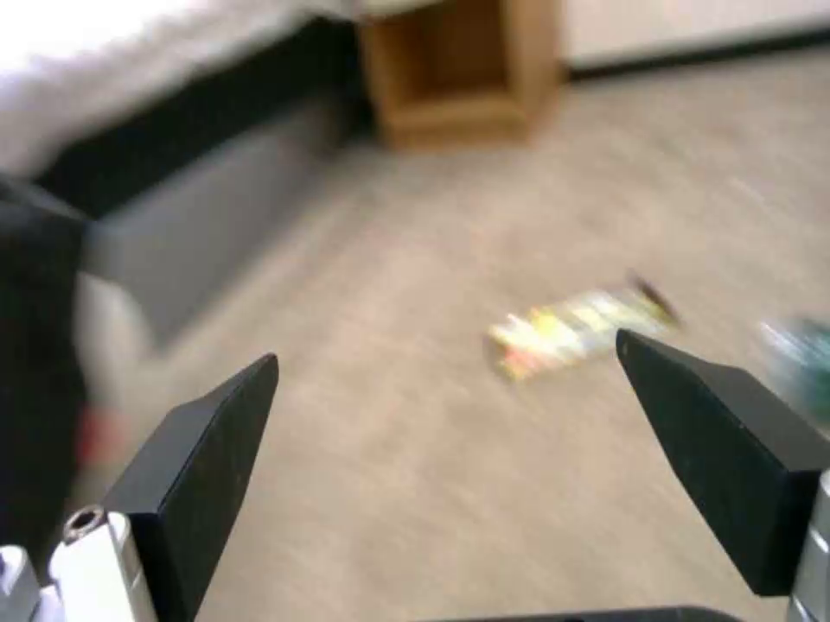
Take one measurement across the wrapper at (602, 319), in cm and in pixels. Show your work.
Real size ~ 21.2 cm
Edges: (494, 354), (666, 300)
Size in the image = sqrt((666 - 494)**2 + (354 - 300)**2) = 180 px
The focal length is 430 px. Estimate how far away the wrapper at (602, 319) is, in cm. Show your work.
Depth = focal length * real size / size in the image = 430 * 21.2 / 180 = 50.6 cm
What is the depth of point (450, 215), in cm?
81.8
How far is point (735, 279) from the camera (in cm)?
50.9
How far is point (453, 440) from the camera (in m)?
0.456
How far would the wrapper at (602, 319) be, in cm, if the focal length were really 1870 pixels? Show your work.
Depth = focal length * real size / size in the image = 1870 * 21.2 / 180 = 220.2 cm
